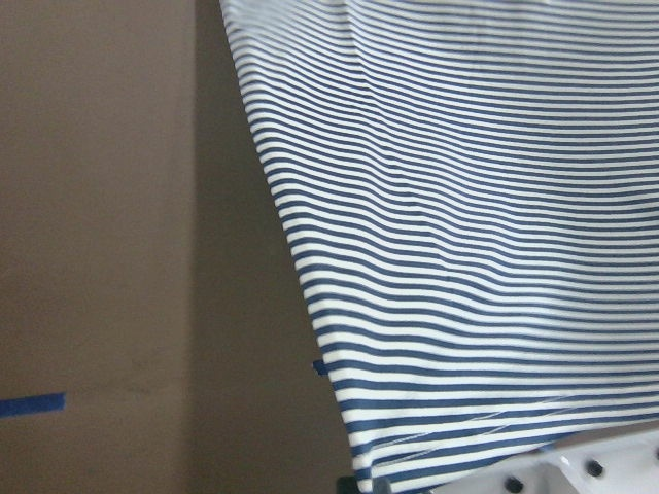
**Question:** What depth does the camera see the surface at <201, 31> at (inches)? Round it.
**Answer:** approximately 11 in

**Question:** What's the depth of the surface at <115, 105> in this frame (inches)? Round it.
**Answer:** approximately 11 in

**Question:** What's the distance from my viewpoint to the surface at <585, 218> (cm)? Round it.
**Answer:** approximately 29 cm

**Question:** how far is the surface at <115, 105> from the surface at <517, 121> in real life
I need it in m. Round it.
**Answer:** approximately 0.25 m

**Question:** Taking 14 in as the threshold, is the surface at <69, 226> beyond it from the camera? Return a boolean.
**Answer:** false

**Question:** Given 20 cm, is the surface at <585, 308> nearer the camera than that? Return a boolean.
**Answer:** false

